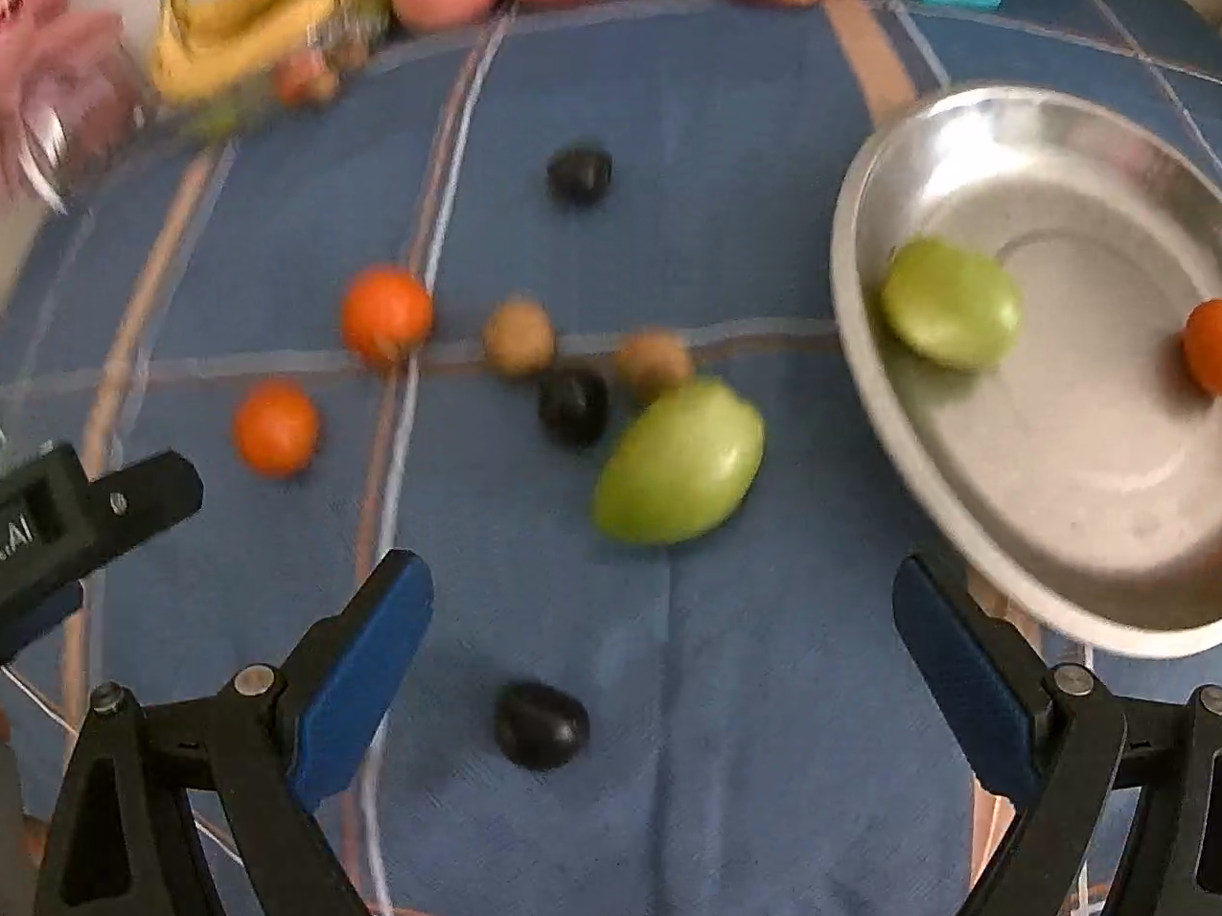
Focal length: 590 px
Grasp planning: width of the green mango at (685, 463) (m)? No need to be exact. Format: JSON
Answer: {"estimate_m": 0.04}
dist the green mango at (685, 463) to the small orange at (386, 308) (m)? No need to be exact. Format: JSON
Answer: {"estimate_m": 0.12}
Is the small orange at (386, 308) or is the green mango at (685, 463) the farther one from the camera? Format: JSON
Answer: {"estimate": "small orange"}
